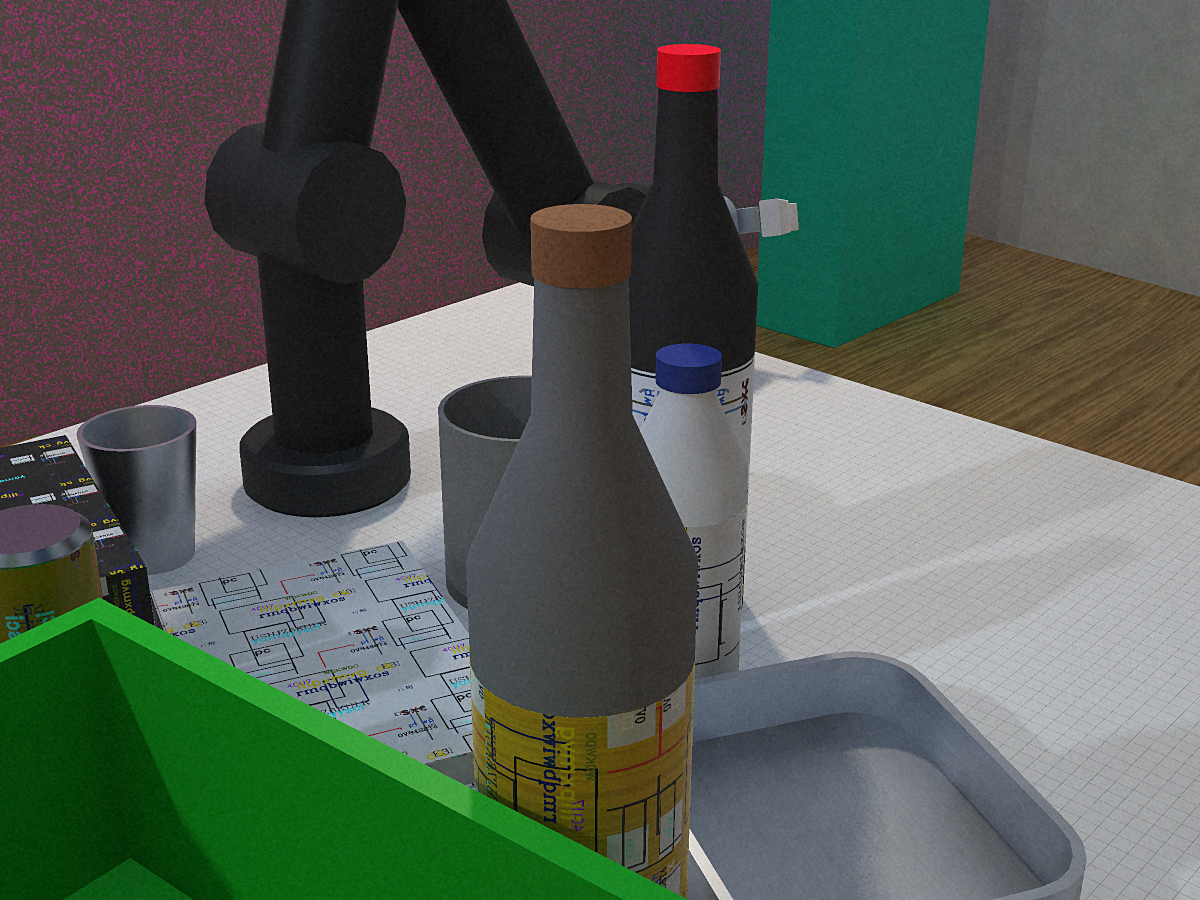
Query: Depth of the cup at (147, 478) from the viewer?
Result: 83 cm
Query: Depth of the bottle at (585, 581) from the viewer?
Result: 46 cm
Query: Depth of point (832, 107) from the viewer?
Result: 347 cm
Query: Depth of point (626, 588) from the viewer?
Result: 46 cm
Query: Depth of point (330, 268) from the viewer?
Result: 86 cm
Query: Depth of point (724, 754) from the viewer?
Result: 70 cm
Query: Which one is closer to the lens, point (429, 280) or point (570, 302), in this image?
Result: point (570, 302)
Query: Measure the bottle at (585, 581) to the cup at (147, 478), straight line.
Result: 45 cm
